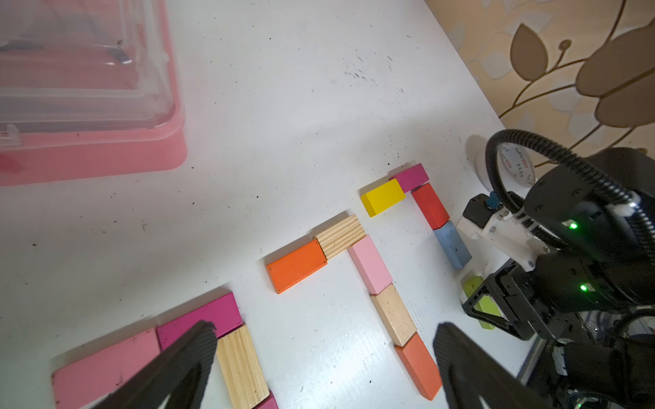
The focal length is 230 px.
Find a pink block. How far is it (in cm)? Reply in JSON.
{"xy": [365, 254], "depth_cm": 27.0}
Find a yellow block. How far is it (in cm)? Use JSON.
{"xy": [385, 195], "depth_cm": 30.8}
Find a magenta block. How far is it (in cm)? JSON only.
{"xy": [412, 176], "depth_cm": 33.9}
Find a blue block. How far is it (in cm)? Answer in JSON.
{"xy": [447, 235], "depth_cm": 33.2}
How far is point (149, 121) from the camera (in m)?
0.166
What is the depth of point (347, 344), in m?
0.247
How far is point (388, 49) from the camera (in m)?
0.432
